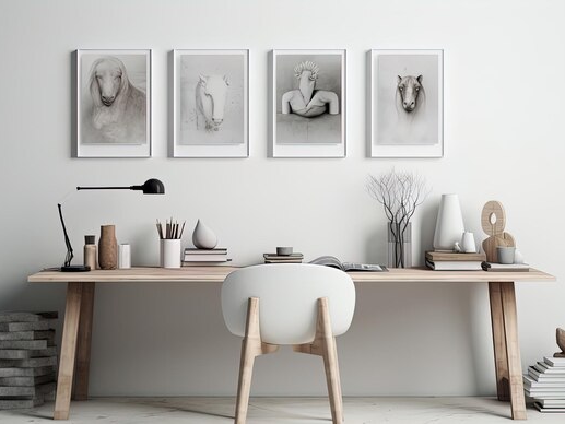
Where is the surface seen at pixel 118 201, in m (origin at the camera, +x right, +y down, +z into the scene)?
(-0.85, -0.05, 4.06)

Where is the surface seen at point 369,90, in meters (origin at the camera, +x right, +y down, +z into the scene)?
(0.45, -0.63, 4.04)

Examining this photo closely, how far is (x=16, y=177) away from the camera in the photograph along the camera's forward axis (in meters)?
4.05

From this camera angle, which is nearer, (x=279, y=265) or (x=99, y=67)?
(x=279, y=265)

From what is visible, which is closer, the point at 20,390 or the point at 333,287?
the point at 333,287

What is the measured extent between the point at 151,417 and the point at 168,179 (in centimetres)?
120

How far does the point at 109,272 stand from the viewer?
11.8 feet

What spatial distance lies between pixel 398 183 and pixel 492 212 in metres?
0.49

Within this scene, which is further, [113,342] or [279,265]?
[113,342]

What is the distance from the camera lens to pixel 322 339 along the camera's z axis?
3154 mm

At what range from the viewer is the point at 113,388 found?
13.3 feet

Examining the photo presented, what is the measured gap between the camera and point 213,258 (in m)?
3.89

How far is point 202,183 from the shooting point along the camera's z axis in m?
4.06

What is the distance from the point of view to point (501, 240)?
385 centimetres

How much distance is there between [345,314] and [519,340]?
1.35 meters

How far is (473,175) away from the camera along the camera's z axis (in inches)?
160

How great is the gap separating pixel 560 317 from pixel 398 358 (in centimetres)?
87

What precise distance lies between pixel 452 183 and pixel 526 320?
81cm

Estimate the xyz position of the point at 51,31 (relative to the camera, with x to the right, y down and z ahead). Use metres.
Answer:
(-1.19, -0.93, 4.05)

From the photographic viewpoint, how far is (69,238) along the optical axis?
13.4 feet

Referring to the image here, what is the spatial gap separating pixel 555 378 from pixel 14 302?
2.73 metres
